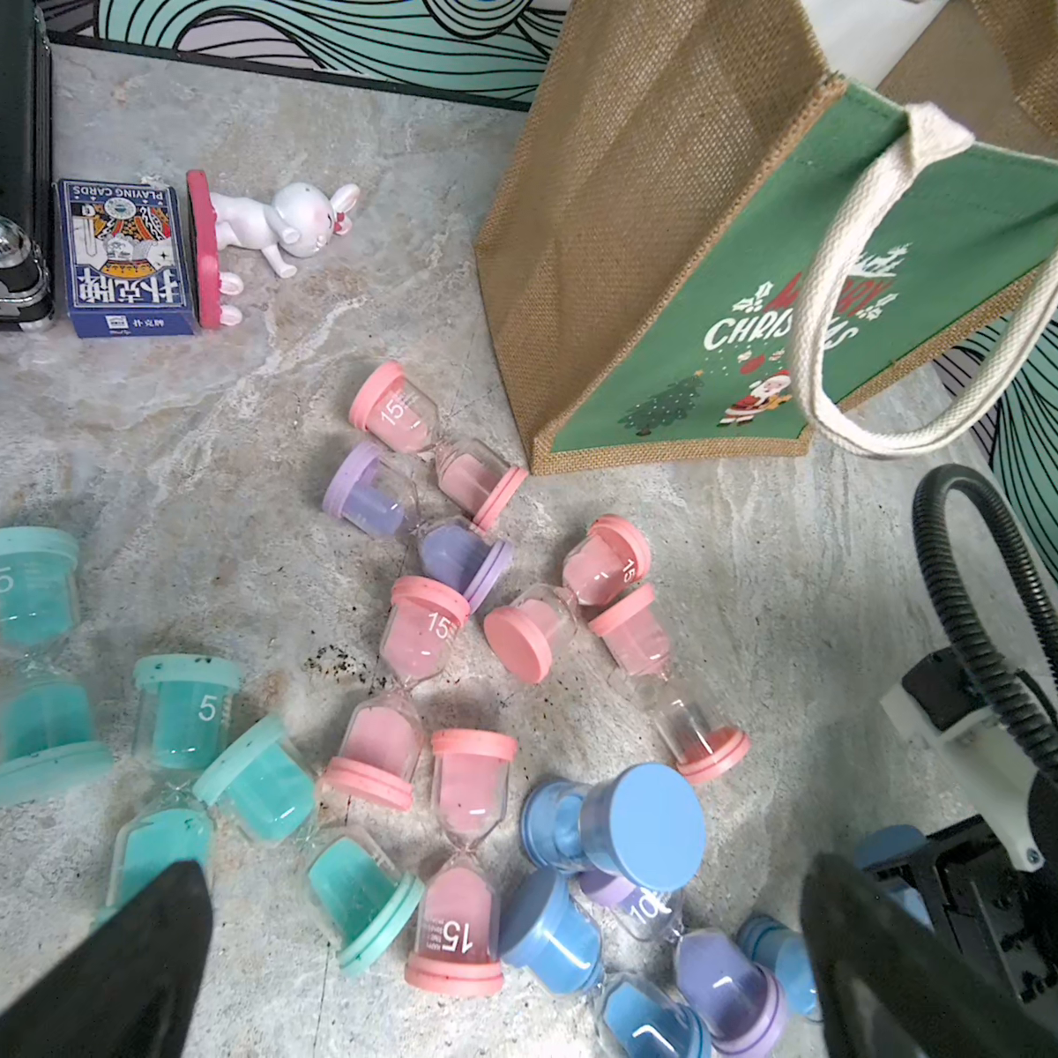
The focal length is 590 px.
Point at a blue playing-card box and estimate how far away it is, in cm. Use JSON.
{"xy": [130, 295], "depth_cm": 32.3}
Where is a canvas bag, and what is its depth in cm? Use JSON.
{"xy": [701, 145], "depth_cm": 24.2}
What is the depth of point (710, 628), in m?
0.400
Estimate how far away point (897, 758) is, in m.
0.412
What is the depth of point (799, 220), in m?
0.246
